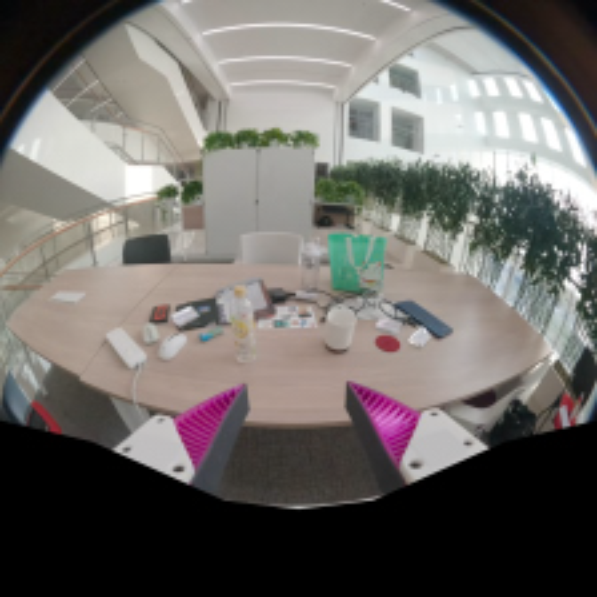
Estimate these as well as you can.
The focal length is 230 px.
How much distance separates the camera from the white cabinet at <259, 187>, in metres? The depth is 3.001 m.
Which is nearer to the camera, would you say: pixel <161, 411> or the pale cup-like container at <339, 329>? Pixel <161, 411> is nearer the lens.
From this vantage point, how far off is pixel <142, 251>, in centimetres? Looks like 158.8 cm.
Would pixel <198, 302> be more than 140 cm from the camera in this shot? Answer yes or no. No.
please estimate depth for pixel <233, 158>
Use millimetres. The camera is 2755 mm from pixel <233, 158>.
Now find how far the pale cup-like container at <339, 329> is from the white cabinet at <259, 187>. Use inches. Somewhere around 115.6 in.
